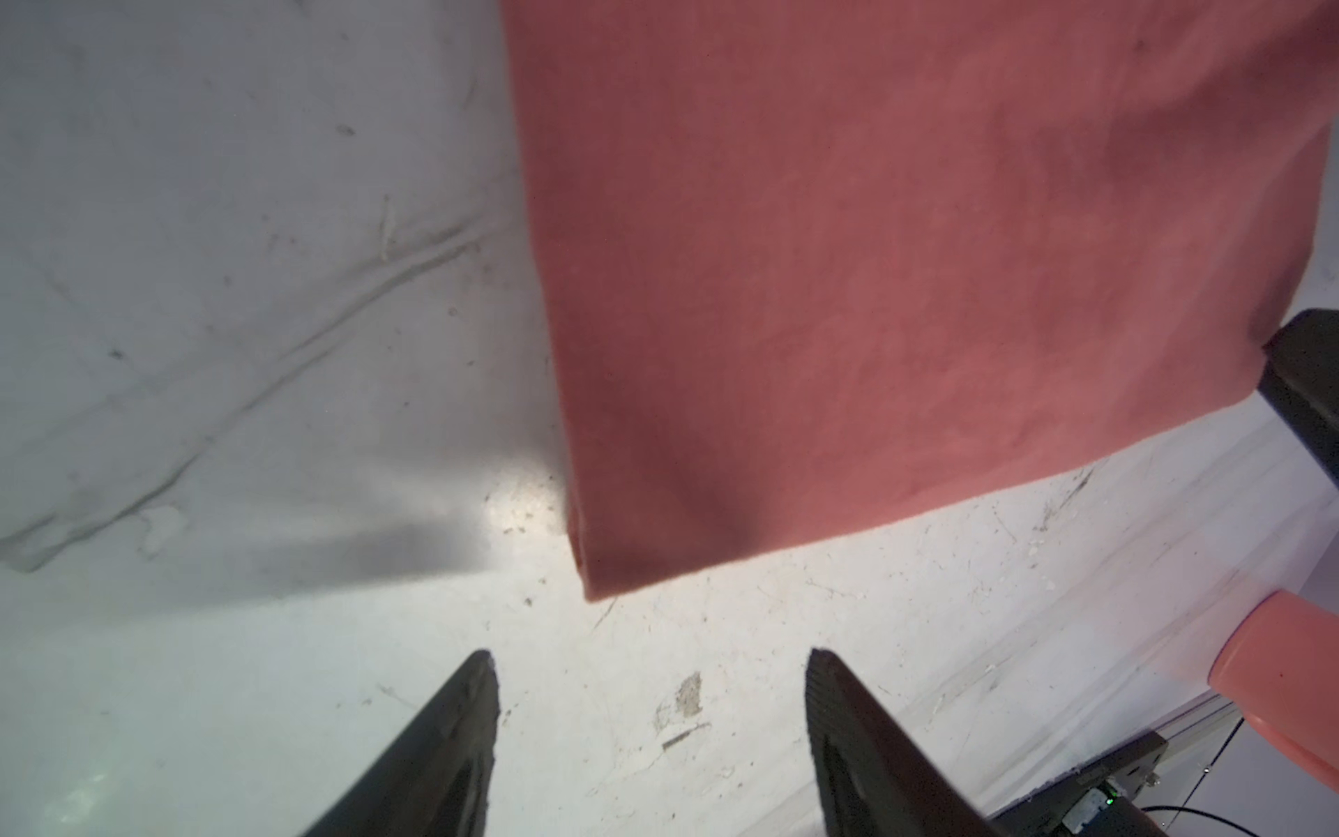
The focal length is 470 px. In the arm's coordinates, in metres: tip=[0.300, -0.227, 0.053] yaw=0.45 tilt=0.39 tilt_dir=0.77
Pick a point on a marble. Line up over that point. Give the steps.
Marble: at (281, 437)
Going straight down, the gripper lands at: (623, 587)
Offset right in the picture ≈ -0.062 m
Offset up in the picture ≈ 0.047 m
Picture right, in the arm's axes = (cos(yaw), sin(yaw)) = (cos(0.45), sin(0.45)) = (0.900, 0.435)
Picture up, in the arm's axes = (-sin(yaw), cos(yaw)) = (-0.435, 0.900)
Move = offset right × picture right + offset up × picture up = -0.062 × (0.900, 0.435) + 0.047 × (-0.435, 0.900) = (-0.076, 0.015) m
New position = tip + move = (0.300, -0.227) + (-0.076, 0.015) = (0.224, -0.212) m
Distance to move = √((-0.076)² + 0.015²) = 0.077 m
Already lined up (within 0.02 m)? 0.077 ≥ 0.02, so no
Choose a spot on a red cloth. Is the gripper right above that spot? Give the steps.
Red cloth: at (923, 242)
Going straight down, the gripper lands at: (623, 587)
Offset right in the picture ≈ 0.063 m
Offset up in the picture ≈ 0.077 m
Picture right, in the arm's axes = (cos(yaw), sin(yaw)) = (cos(0.45), sin(0.45)) = (0.900, 0.435)
Picture up, in the arm's axes = (-sin(yaw), cos(yaw)) = (-0.435, 0.900)
Move = offset right × picture right + offset up × picture up = 0.063 × (0.900, 0.435) + 0.077 × (-0.435, 0.900) = (0.023, 0.097) m
New position = tip + move = (0.300, -0.227) + (0.023, 0.097) = (0.323, -0.130) m
Distance to move = √(0.023² + 0.097²) = 0.100 m
Lined up (within 0.02 m)? 0.100 ≥ 0.02, so no
